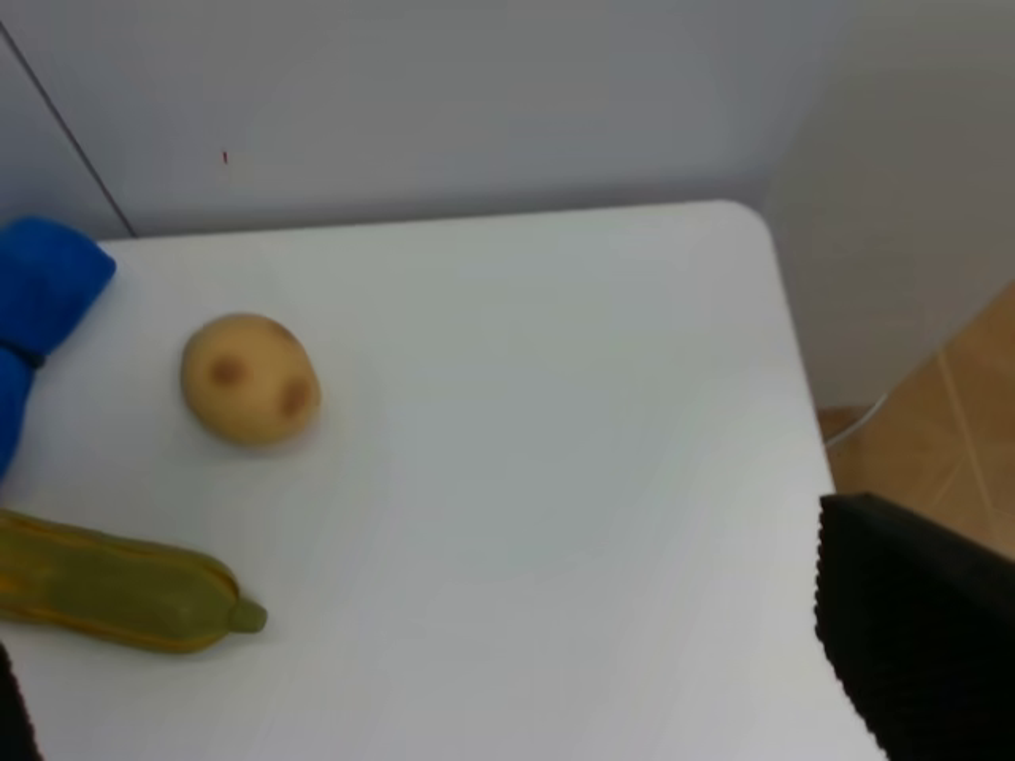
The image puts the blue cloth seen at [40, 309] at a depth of 54.5 cm.
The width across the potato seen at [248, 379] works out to 7.1 cm.
